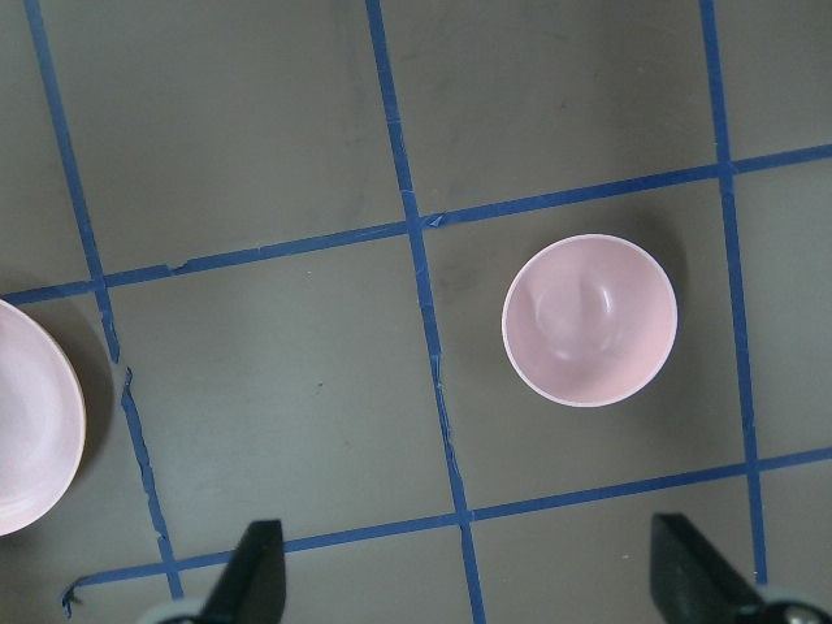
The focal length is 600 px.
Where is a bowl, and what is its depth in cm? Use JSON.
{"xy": [590, 317], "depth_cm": 46.1}
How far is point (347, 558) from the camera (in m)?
0.494
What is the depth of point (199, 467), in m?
0.480
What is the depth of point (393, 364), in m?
0.469
